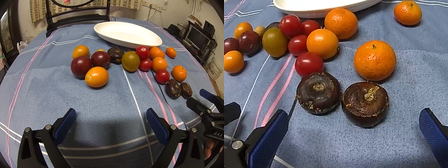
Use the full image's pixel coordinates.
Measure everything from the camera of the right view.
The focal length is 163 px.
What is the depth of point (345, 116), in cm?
14.6
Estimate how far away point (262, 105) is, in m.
0.157
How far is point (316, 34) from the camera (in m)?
0.185
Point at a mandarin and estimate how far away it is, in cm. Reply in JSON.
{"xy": [374, 60], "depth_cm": 15.4}
